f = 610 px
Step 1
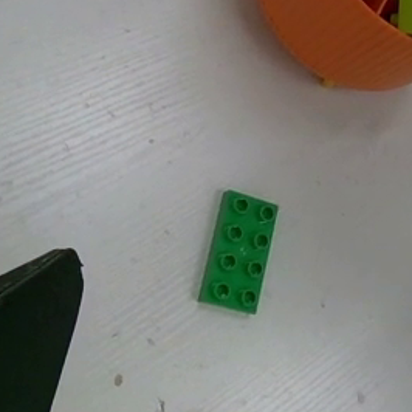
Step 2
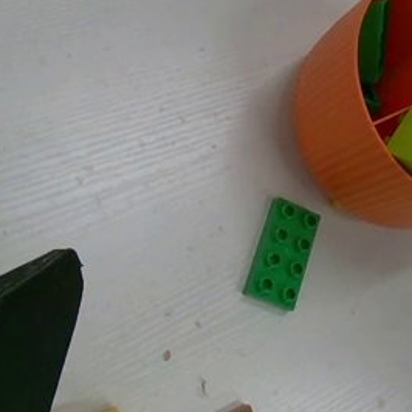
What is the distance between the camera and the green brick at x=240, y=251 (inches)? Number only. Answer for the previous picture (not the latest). 13.2
